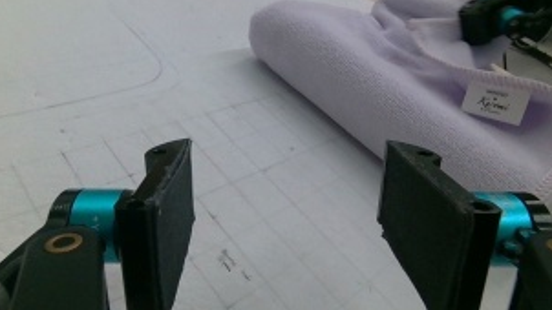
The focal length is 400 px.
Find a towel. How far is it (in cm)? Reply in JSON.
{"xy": [371, 61], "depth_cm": 22.6}
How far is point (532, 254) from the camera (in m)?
0.064
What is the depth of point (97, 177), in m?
0.167
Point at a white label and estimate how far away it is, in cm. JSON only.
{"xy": [498, 101], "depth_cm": 20.9}
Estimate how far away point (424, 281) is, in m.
0.081
